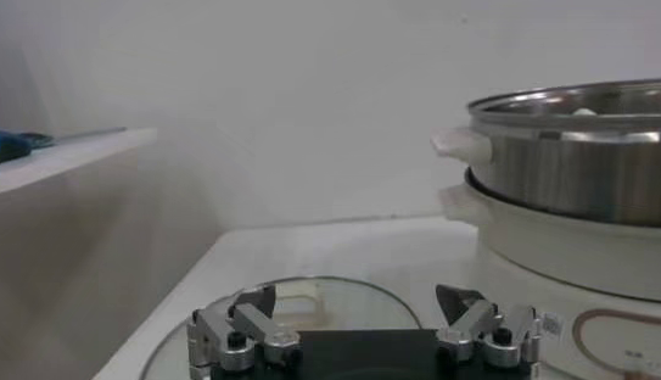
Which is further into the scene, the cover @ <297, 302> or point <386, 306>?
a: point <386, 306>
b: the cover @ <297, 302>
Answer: a
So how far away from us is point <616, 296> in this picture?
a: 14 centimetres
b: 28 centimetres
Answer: b
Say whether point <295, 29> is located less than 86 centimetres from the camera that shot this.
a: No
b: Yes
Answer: b
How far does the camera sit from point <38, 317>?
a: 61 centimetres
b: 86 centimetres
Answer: b
